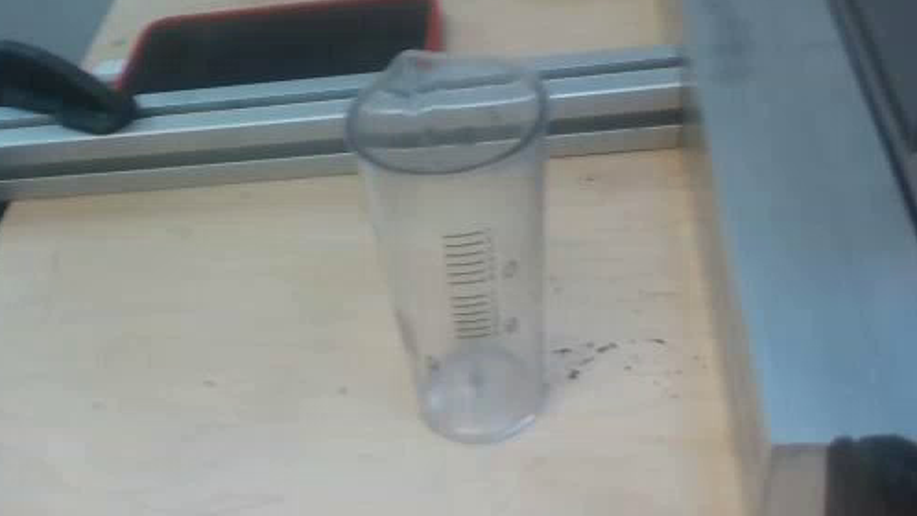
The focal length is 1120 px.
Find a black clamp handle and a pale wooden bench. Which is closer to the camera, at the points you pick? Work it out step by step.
Black clamp handle: at (43, 85), depth ≈ 46.3 cm
Pale wooden bench: at (200, 419), depth ≈ 37.4 cm
Compare the depths: 37.4 < 46.3
Answer: pale wooden bench
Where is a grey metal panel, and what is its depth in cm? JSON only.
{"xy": [772, 157], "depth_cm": 34.5}
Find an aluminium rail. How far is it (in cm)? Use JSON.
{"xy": [181, 140], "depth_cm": 45.4}
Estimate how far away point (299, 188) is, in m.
0.453
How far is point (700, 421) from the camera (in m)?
0.338
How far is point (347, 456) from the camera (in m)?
0.351
